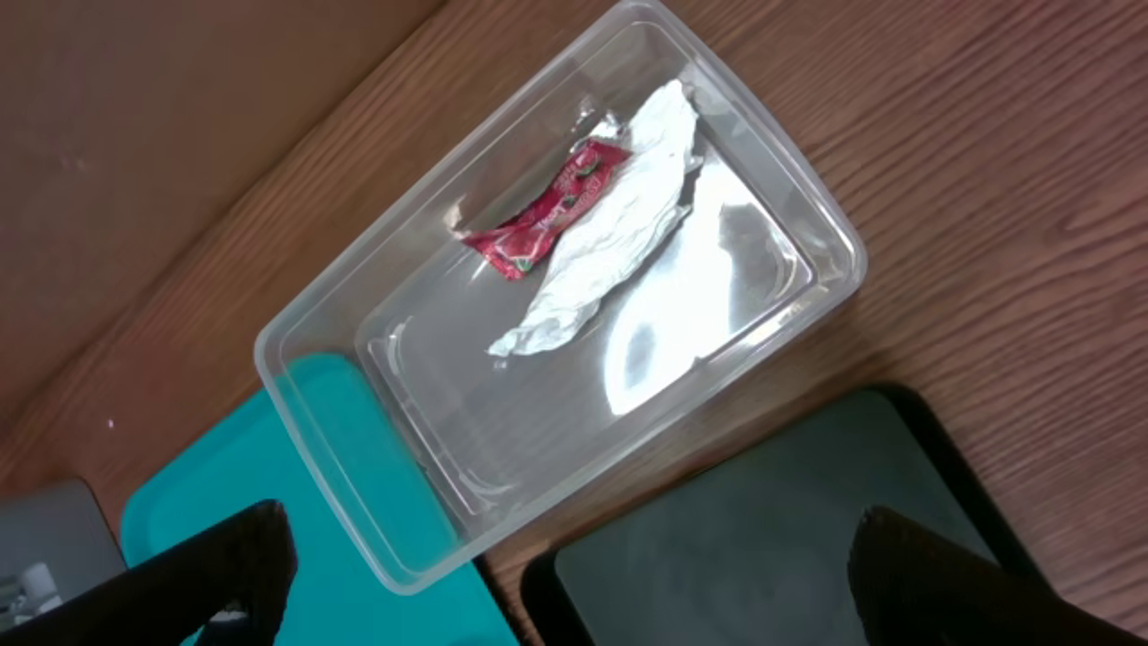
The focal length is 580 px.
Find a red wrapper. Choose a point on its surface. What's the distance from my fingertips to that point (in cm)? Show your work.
Where the fingertips would meet: pixel (567, 534), depth ≈ 9.5 cm
Red wrapper: pixel (515, 244), depth ≈ 38.8 cm
Ahead = object depth − fingertip depth = 38.8 − 9.5 = 29.3 cm
Right of the fingertips ≈ -3.5 cm
Down from the fingertips ≈ -8.5 cm
Distance = √(ahead² + right² + down²) = √(29.3² + (-3.5)² + (-8.5)²) = 30.7 cm
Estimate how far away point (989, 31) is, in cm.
33.9
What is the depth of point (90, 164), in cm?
39.6
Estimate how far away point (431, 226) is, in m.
0.38
